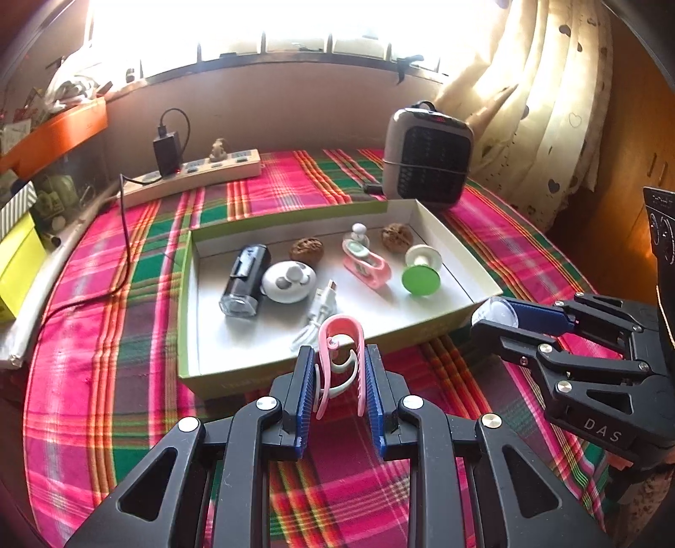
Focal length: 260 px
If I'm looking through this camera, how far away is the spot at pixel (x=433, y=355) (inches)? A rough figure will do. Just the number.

7

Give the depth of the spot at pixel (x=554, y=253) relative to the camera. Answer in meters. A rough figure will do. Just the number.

0.31

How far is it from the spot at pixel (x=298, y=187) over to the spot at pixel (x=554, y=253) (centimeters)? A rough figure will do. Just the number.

42

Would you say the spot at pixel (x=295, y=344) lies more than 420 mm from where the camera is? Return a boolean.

False

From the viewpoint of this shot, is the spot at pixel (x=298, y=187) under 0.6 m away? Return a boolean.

True

